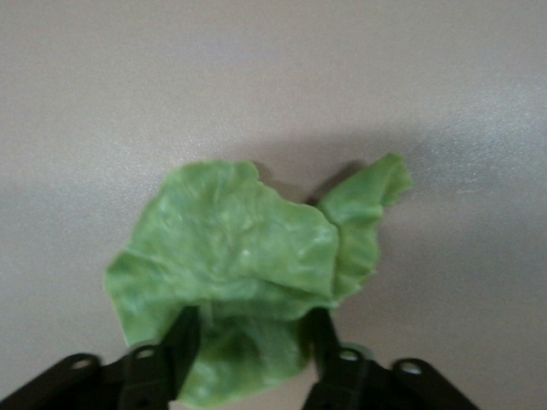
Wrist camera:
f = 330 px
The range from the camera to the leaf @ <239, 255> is 13.4 cm.
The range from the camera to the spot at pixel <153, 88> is 15.1 cm.
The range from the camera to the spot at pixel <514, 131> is 14.9 cm.
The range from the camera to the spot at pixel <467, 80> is 14.8 cm.
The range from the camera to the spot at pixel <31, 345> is 16.5 cm.
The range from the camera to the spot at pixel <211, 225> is 13.7 cm.
